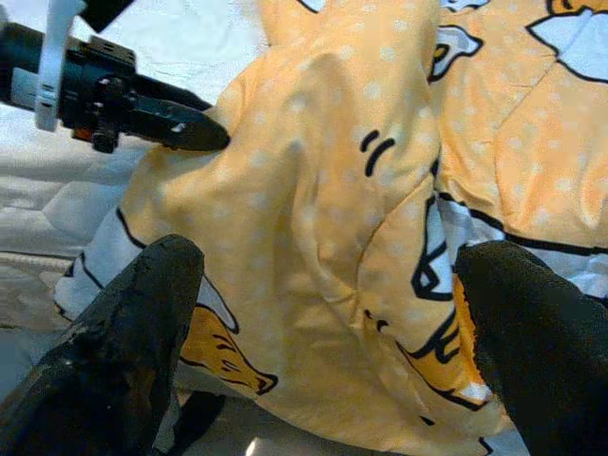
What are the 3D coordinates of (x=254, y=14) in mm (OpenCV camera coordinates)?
(-55, -240, 437)

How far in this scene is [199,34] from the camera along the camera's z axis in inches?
16.61

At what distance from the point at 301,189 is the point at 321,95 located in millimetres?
64

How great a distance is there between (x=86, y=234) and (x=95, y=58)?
188mm

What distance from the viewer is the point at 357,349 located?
34.0cm

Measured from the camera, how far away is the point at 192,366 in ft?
1.465

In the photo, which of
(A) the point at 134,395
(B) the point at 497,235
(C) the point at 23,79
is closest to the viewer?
(A) the point at 134,395

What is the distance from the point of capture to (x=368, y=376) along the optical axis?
1.208ft

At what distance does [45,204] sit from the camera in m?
0.347

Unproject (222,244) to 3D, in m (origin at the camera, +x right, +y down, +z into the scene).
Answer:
(-0.061, 0.014, 0.296)

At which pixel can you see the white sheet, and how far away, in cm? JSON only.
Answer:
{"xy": [57, 200], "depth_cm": 34.3}

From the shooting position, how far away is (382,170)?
0.240 m

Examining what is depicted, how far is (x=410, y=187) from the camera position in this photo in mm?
242

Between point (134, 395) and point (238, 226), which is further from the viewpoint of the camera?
point (238, 226)

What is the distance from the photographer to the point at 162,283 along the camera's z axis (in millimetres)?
79

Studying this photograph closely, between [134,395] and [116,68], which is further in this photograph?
[116,68]

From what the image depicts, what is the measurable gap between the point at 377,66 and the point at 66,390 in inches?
9.46

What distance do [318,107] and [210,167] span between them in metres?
0.091
